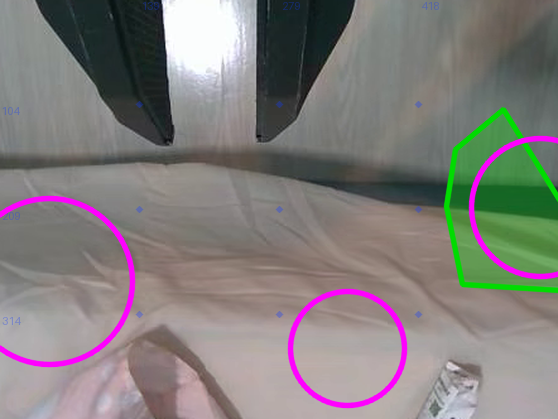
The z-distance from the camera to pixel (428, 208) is 19.9 inches.
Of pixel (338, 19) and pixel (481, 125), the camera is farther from pixel (481, 125).
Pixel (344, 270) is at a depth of 17.2 inches.
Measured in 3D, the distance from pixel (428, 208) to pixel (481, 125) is 10.3 inches.
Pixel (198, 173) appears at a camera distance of 22.3 inches.
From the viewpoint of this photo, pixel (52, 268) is 17.6 inches away.
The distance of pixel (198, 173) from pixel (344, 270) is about 8.4 inches.
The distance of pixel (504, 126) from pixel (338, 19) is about 27.5 inches.
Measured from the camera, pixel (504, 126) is 27.6 inches away.
